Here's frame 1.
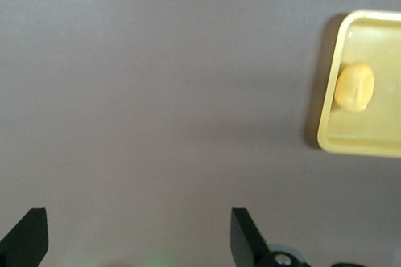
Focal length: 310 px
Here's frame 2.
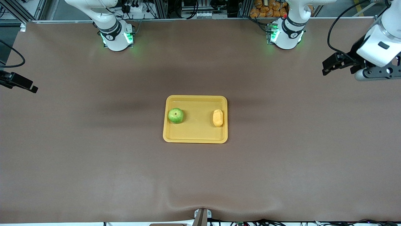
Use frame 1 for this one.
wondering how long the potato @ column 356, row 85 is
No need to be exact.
~9 centimeters
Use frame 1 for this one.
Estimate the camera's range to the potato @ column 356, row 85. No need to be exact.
~55 centimeters
